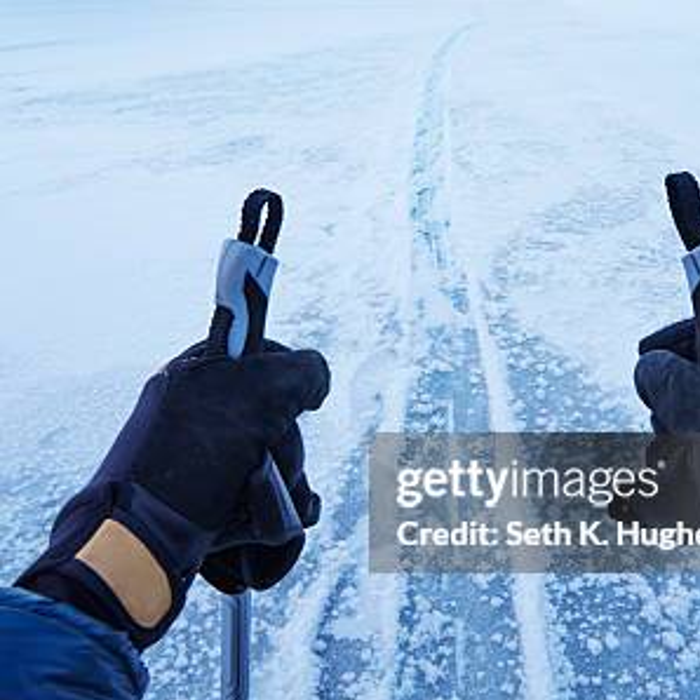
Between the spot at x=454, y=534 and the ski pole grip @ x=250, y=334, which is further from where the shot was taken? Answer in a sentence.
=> Out of the ski pole grip @ x=250, y=334 and the spot at x=454, y=534, the one further from the camera is the spot at x=454, y=534.
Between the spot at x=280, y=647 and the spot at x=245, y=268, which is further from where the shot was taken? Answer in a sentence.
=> Out of the spot at x=245, y=268 and the spot at x=280, y=647, the one further from the camera is the spot at x=280, y=647.
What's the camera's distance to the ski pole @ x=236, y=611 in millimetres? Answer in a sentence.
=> Along the camera's viewing axis, the ski pole @ x=236, y=611 is 540 millimeters out.
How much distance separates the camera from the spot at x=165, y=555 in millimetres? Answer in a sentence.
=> The spot at x=165, y=555 lies at roughly 482 millimeters from the camera.
